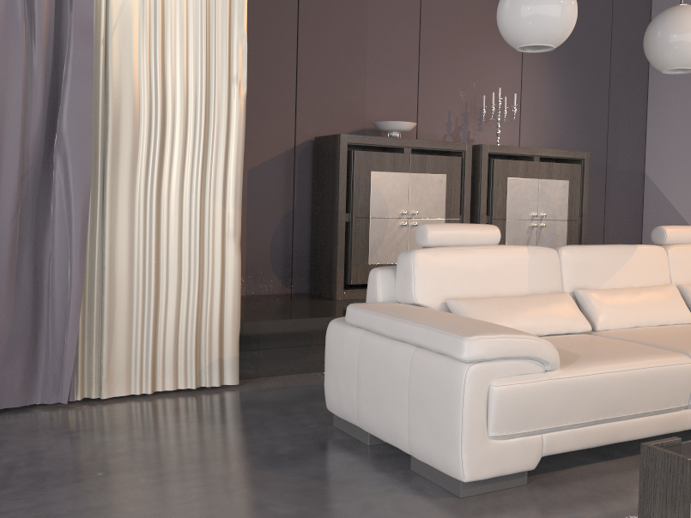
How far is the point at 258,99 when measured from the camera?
16.3 feet

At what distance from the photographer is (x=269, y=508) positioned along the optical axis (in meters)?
2.35

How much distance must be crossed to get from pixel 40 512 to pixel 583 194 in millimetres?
4778

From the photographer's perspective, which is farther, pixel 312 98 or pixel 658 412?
pixel 312 98

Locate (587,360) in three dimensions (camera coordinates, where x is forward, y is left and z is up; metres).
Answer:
(2.72, -0.85, -0.36)

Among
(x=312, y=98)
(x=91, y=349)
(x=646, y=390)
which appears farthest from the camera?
(x=312, y=98)

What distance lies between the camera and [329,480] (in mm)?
2595

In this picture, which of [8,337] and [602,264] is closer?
[8,337]

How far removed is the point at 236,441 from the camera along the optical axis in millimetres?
2976

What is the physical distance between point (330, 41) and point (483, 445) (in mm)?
3489

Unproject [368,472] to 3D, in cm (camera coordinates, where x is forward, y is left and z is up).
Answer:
(269, -8, -74)

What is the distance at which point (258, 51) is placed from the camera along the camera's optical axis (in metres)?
4.95

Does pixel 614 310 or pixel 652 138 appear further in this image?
pixel 652 138

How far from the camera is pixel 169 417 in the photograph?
326cm

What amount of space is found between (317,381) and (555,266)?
53.5 inches

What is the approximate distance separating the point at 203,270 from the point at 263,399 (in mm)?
683

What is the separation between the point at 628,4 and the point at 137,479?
594 cm

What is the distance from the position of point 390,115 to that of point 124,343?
9.18ft

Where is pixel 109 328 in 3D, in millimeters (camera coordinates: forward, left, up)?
(3457, 1077, -319)

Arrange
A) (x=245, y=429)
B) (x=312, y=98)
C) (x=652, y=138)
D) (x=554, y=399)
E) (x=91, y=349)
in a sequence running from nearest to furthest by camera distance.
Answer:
(x=554, y=399) → (x=245, y=429) → (x=91, y=349) → (x=312, y=98) → (x=652, y=138)

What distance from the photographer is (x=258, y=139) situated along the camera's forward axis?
4.99 meters

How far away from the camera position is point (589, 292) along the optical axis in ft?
11.4

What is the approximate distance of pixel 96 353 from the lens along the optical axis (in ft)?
11.3
